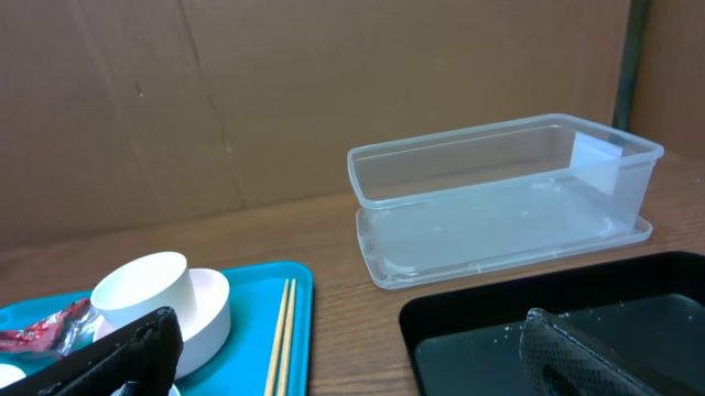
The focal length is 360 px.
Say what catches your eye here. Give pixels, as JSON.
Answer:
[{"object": "cup", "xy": [144, 288]}]

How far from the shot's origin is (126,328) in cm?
7.7

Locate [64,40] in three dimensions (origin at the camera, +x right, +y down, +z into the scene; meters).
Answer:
(-0.410, -0.226, 0.509)

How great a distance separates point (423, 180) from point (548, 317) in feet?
1.495

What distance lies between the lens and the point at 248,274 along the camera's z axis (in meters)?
0.437

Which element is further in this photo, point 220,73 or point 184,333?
point 220,73

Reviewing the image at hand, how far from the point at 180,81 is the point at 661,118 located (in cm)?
78.3

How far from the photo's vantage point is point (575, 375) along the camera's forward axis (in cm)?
7.3

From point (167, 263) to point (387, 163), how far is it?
1.003 ft

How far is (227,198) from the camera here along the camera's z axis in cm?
64.3

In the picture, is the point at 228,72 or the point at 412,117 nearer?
the point at 228,72

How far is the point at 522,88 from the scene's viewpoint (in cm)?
59.3

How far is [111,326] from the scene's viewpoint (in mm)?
308

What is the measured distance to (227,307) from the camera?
0.345 m

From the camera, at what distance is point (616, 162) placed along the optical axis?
1.165ft

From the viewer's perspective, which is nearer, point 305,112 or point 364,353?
point 364,353

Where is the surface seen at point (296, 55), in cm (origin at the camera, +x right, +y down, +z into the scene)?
(-8.0, -21.6, 54.4)

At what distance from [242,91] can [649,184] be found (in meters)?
0.615
